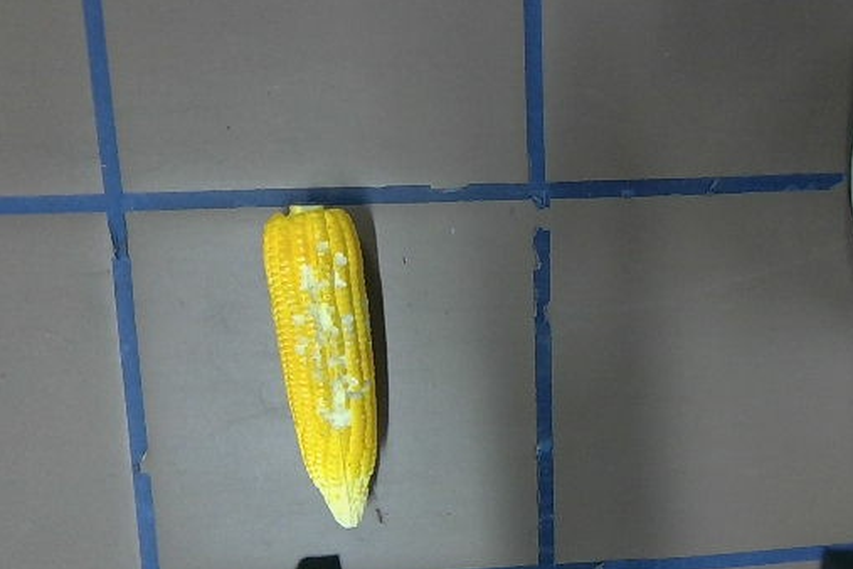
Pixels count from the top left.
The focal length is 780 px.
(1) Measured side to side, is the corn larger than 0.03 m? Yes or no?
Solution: yes
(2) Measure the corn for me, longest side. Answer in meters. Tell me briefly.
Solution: About 0.184 m.
